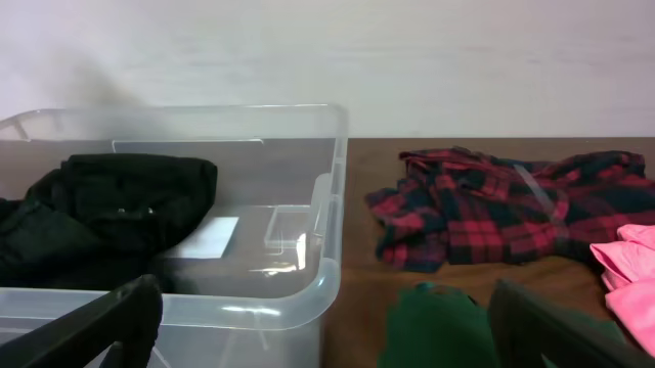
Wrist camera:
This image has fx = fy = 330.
Which way along the image's horizontal axis does the container near (x=244, y=312) need to go to meet the plaid cloth near (x=465, y=214)? Reply with left or right.
Answer:
right
On the screen, to get to the container near (x=244, y=312), which vertical direction does the plaid cloth near (x=465, y=214) need to take?
Answer:
down
Would a robot that picked up the plaid cloth near (x=465, y=214) and carried it to the container near (x=244, y=312) need to move it farther from the camera or closer to the camera?
Answer:
closer
